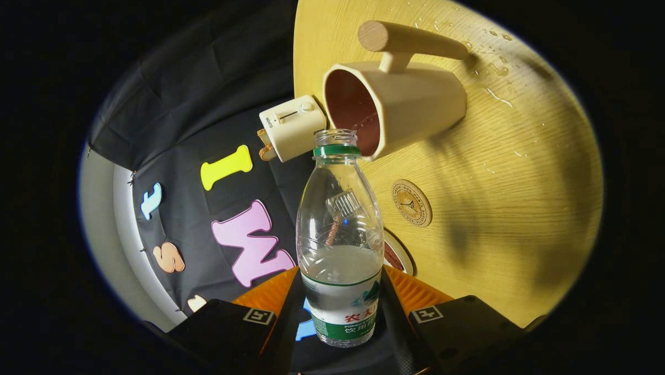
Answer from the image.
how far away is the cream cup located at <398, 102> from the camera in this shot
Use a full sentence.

From the viewpoint of this photo, the cream cup located at <398, 102> is 83 millimetres away.

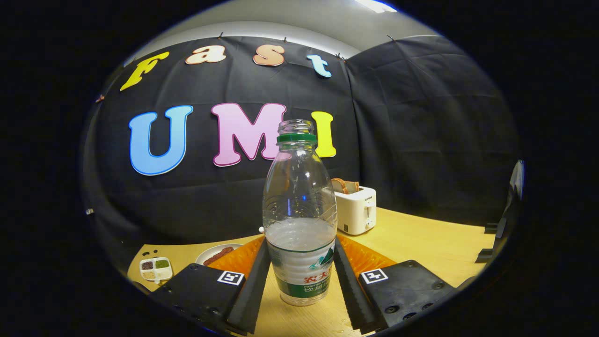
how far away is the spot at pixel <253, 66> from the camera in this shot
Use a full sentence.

From the viewpoint of this photo, the spot at pixel <253, 66> is 564 millimetres away.

